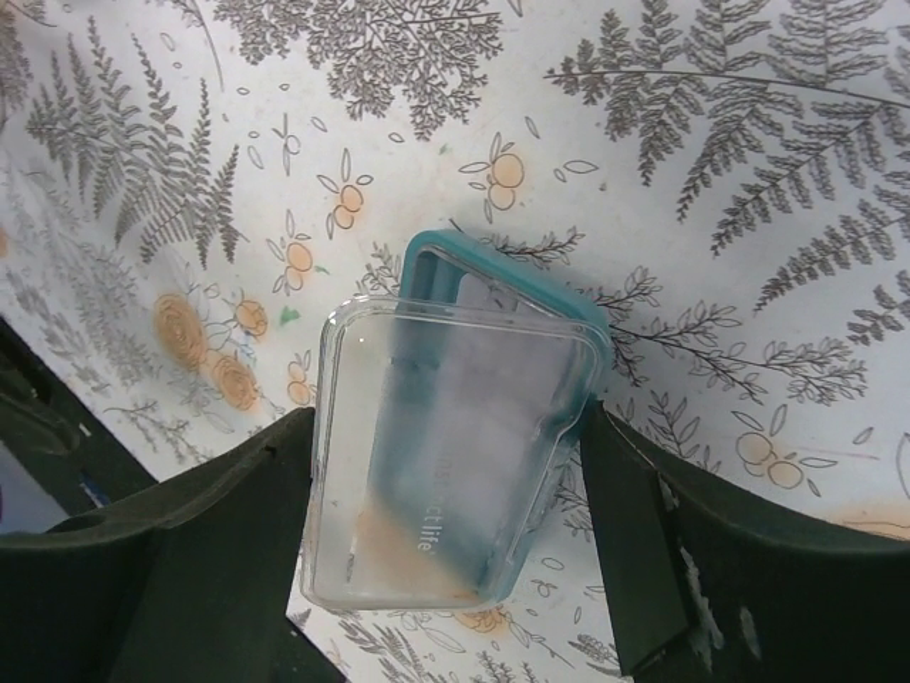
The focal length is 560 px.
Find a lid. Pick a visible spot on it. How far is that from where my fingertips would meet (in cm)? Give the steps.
Where the fingertips would meet: at (450, 419), depth ≈ 14.9 cm
Lid: at (447, 409), depth ≈ 13.2 cm
Forward = object depth - fingertip depth = 13.2 - 14.9 = -1.7 cm
Right of the fingertips ≈ -0.1 cm
Down from the fingertips ≈ -0.5 cm
Distance = sqrt(forward^2 + right^2 + down^2) = sqrt((-1.7)^2 + (-0.1)^2 + (-0.5)^2) = 1.8 cm
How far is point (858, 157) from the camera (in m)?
0.123
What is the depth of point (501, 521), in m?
0.155
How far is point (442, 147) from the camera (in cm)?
17.2
